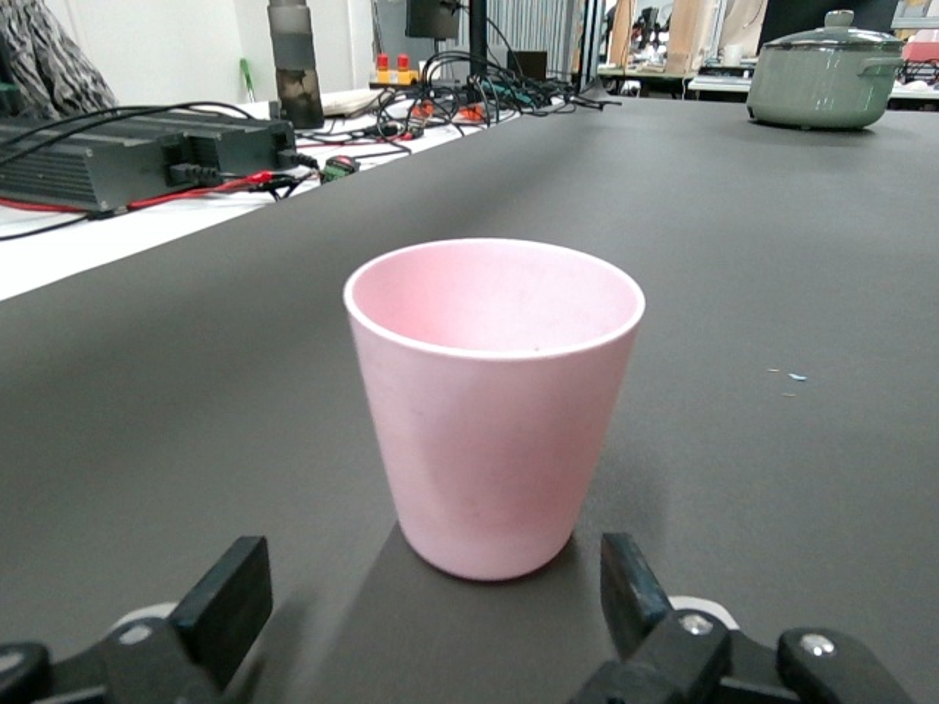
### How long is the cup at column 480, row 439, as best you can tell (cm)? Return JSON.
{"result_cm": 9.7}

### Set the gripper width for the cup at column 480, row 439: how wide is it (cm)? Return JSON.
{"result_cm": 6.4}

